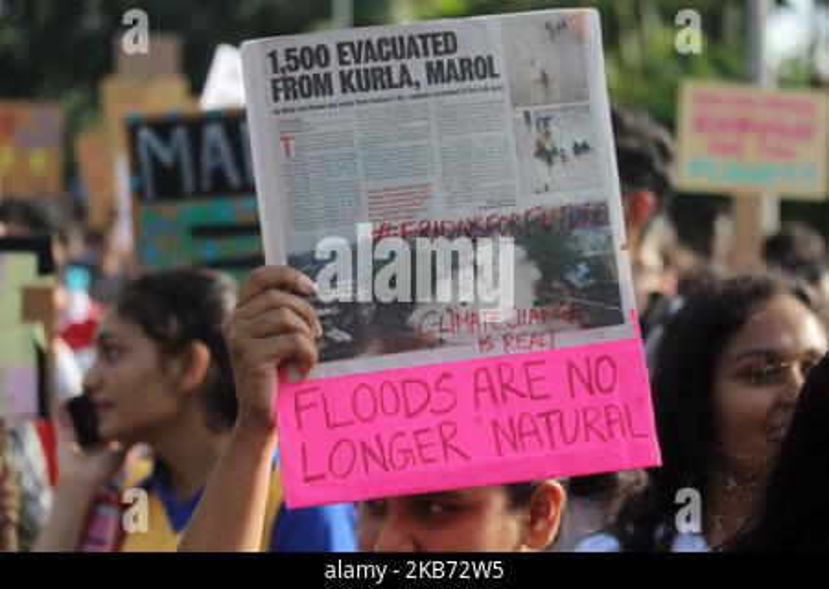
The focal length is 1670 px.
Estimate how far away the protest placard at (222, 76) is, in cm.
635.5
